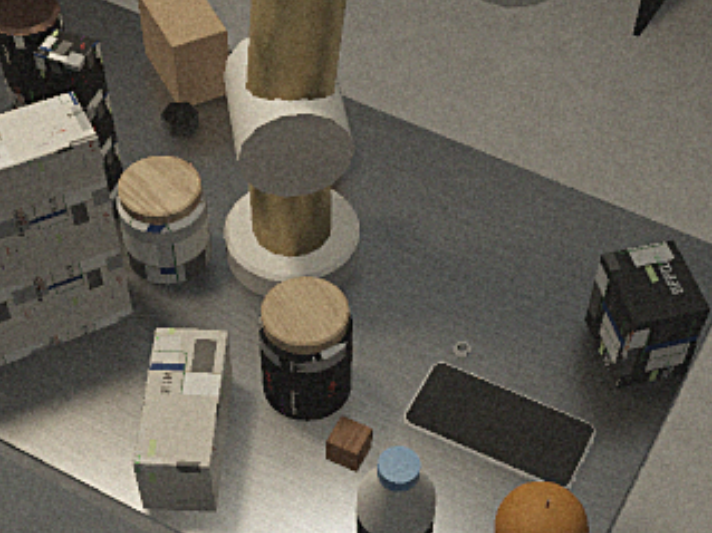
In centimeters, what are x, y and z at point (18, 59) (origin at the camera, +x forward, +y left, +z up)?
(126.5, 31.7, 19.5)

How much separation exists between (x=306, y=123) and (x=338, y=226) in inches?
7.28

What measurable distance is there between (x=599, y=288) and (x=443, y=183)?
22.3 centimetres

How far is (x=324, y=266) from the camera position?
46.38 inches

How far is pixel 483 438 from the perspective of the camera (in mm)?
1096

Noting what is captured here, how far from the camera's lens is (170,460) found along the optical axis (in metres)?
1.005

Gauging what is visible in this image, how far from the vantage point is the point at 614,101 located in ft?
8.712

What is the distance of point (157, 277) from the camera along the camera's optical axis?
1194 millimetres

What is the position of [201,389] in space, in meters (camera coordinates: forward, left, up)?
(1.048, 0.122, -0.098)

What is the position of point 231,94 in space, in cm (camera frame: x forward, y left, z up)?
(109.3, 10.2, 14.0)

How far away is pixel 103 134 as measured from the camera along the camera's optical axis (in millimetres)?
1198

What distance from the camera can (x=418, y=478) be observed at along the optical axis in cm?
91.9

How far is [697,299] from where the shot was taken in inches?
42.73

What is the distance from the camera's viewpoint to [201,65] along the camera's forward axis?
1.324 metres
